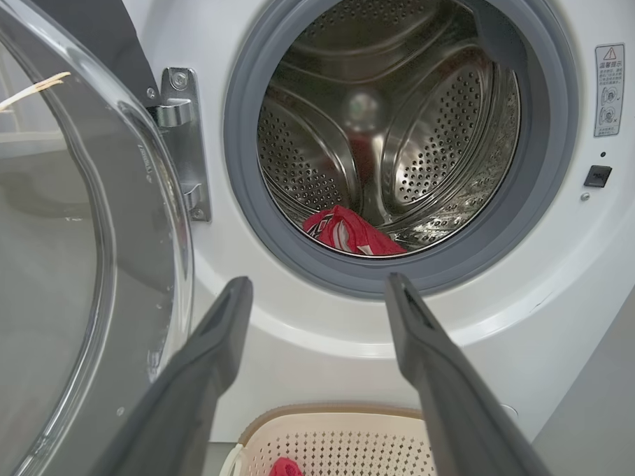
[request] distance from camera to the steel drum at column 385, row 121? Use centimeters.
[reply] Around 62 cm.
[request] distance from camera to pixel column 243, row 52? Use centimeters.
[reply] Around 27 cm.
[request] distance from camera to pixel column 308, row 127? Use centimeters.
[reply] Around 62 cm.
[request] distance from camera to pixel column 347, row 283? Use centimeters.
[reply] Around 40 cm.
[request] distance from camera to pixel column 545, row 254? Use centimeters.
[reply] Around 37 cm.
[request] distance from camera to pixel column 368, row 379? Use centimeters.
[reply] Around 44 cm.
